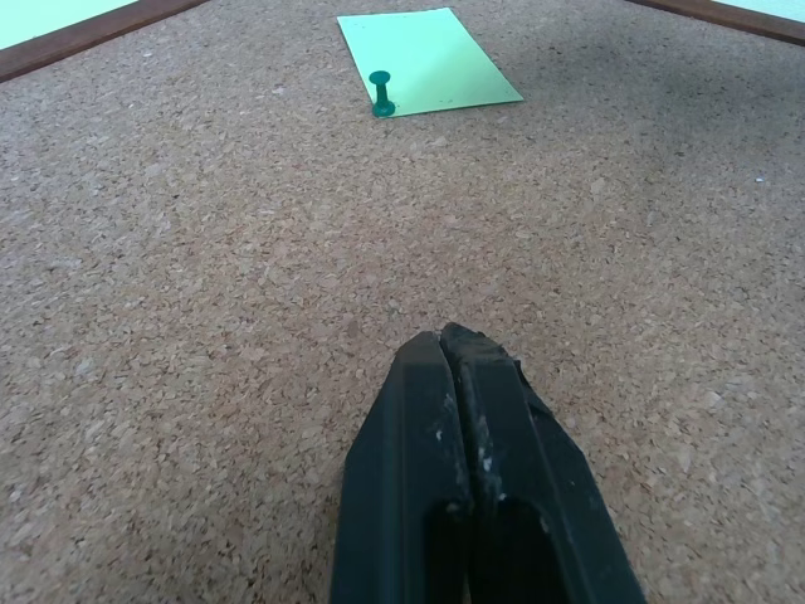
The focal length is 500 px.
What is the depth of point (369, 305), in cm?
11.4
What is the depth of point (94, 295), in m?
0.114
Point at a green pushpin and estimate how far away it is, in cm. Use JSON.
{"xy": [380, 95], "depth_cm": 15.9}
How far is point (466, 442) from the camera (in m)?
0.066
